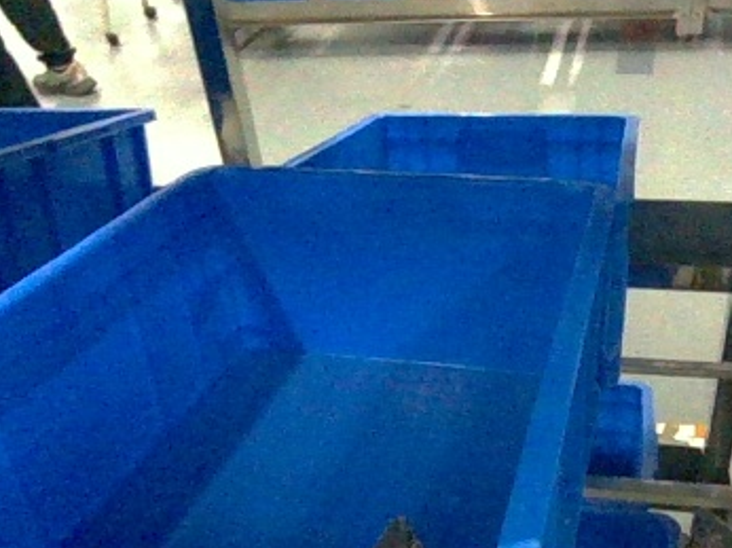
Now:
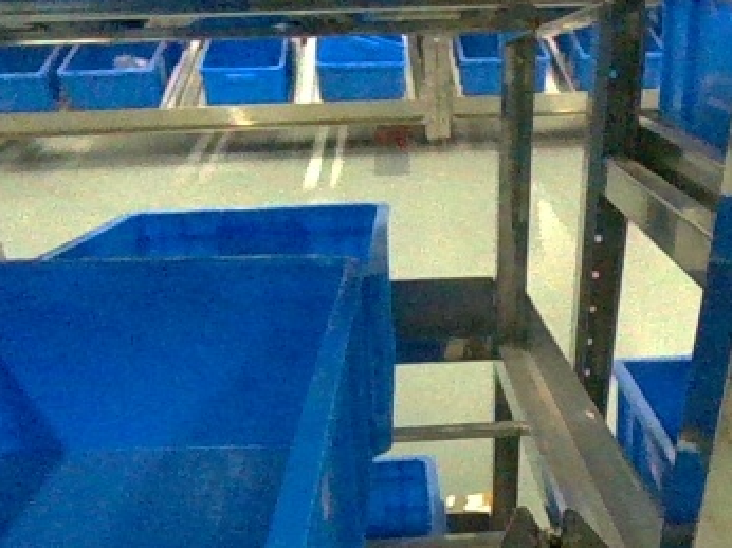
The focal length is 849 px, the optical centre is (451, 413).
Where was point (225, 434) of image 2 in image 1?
[453, 353]
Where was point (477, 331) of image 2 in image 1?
[716, 260]
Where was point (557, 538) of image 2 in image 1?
on the gripper
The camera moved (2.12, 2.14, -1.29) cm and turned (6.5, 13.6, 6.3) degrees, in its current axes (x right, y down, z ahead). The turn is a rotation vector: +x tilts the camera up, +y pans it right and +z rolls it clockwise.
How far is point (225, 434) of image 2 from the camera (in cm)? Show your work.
In image 1: (453, 353)
Lens distortion: small
With the camera's turn undone = (453, 353) rotated by (-6.5, -13.6, -6.3) degrees = (247, 461)
Disparity in y = 461 − 434 = 27 px
Pixels from centre = 461 − 413 = 48 px
Depth = (focal length × move down − pixels from centre × move ahead) ÷ disparity = (849 × 2.14 − 48 × (-1.29)) ÷ 27 = (1816.86 − (-61.92)) ÷ 27 = 1878.78 ÷ 27 = 69.6 cm
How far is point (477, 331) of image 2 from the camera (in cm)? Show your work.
In image 1: (716, 260)
Lens distortion: small
With the camera's turn undone = (716, 260) rotated by (-6.5, -13.6, -6.3) degrees = (492, 347)
Disparity in y = 347 − 331 = 16 px
Pixels from centre = 347 − 413 = -66 px
Depth = (focal length × move down − pixels from centre × move ahead) ÷ disparity = (849 × 2.14 − (-66) × (-1.29)) ÷ 16 = (1816.86 − 85.14) ÷ 16 = 1731.72 ÷ 16 = 108.2 cm
